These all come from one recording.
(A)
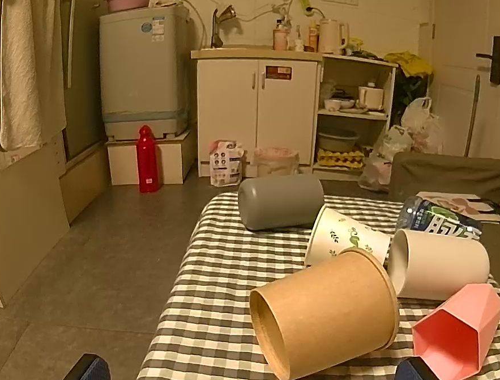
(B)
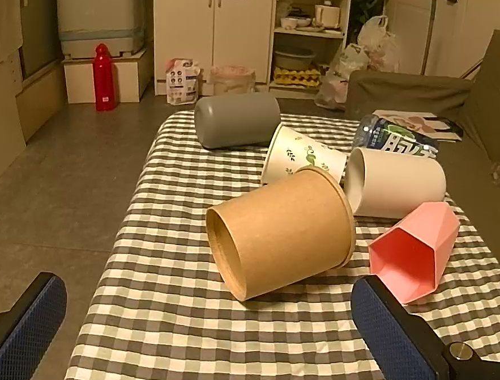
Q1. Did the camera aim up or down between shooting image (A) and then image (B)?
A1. Down

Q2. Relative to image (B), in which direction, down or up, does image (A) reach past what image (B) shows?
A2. Up

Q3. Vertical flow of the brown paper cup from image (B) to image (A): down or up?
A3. Down

